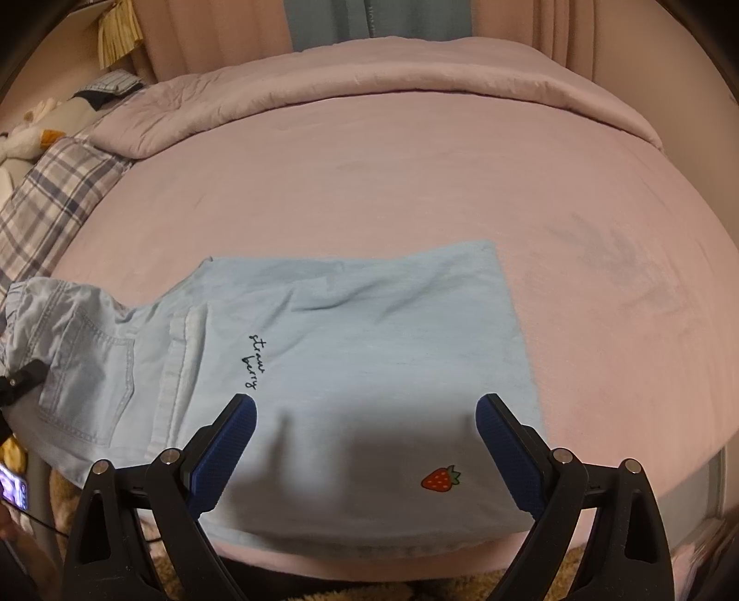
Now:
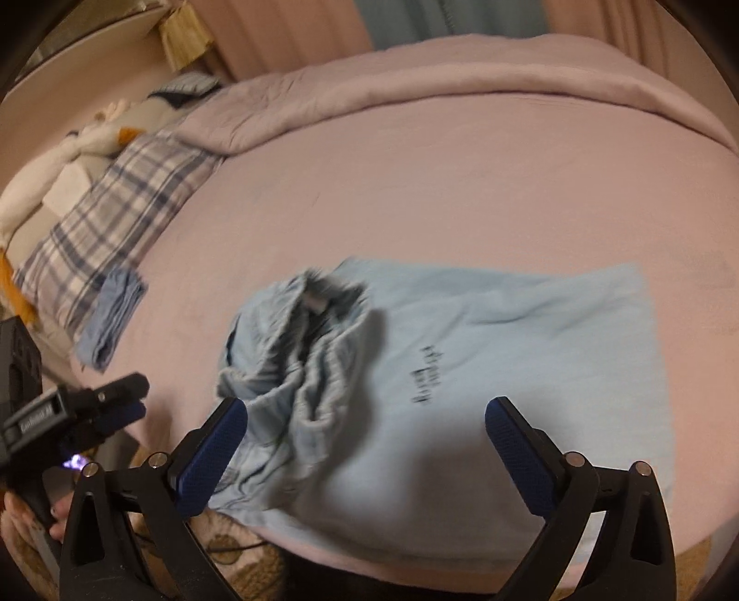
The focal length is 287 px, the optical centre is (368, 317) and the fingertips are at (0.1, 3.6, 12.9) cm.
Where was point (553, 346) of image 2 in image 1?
[380, 330]
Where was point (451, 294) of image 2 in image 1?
[281, 284]
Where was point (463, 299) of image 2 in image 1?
[289, 288]
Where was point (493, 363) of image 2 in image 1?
[317, 348]
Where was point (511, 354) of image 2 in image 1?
[335, 339]
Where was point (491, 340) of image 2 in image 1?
[315, 325]
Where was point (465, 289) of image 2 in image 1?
[298, 278]
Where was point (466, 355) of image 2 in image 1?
[290, 341]
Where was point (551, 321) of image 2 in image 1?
[375, 305]
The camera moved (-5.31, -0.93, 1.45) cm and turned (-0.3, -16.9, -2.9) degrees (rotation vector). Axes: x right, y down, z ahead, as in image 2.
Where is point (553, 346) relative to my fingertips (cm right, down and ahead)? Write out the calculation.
In image 1: (380, 330)
Lens distortion: too large to triangulate
Depth ≈ 14.2 cm
Right of the camera ≈ 10.8 cm
Down from the camera ≈ 1.7 cm
From the fingertips = (right, down, depth) − fingertips = (10.8, 1.7, 14.2) − (0.1, 3.6, 12.9) = (10.7, -1.9, 1.3) cm
Would closing now pinch that exact spot? no
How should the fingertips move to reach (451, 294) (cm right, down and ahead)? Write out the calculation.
In image 1: (281, 284)
Lens distortion: too large to triangulate
Depth ≈ 17.4 cm
Right of the camera ≈ 5.2 cm
Down from the camera ≈ -1.4 cm
From the fingertips = (right, down, depth) − fingertips = (5.2, -1.4, 17.4) − (0.1, 3.6, 12.9) = (5.1, -5.0, 4.5) cm
Would closing now pinch that exact spot? no
